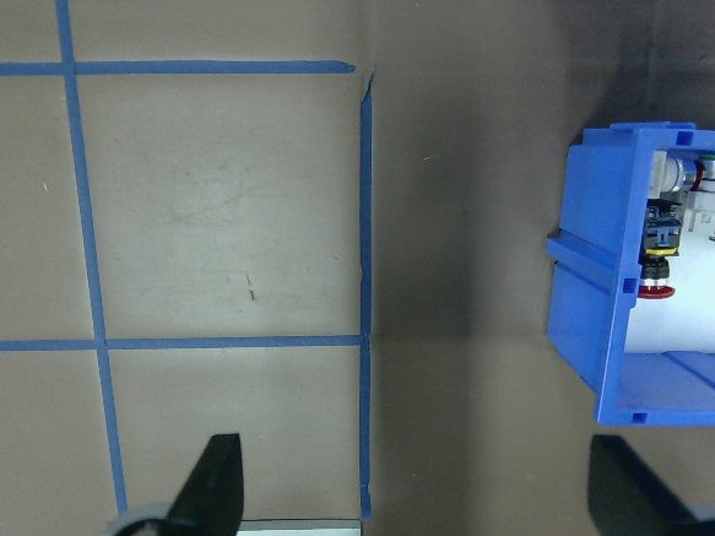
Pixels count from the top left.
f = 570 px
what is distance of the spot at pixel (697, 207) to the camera about 18in
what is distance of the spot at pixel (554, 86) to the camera about 19in
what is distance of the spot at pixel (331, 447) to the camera about 21in
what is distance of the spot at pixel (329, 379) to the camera about 21in
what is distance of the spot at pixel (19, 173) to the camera about 19in
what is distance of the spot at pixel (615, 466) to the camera about 5in
